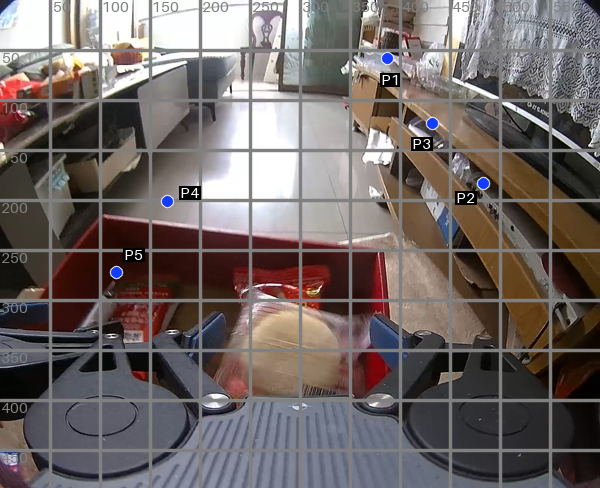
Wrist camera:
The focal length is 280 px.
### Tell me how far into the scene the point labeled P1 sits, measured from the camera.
Approx. 77.7 centimetres

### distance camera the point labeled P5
Approx. 23.7 centimetres

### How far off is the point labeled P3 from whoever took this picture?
Approx. 42.1 centimetres

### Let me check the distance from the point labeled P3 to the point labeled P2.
Approx. 13.8 centimetres

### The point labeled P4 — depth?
Approx. 77.6 centimetres

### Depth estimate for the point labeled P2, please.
Approx. 37.6 centimetres

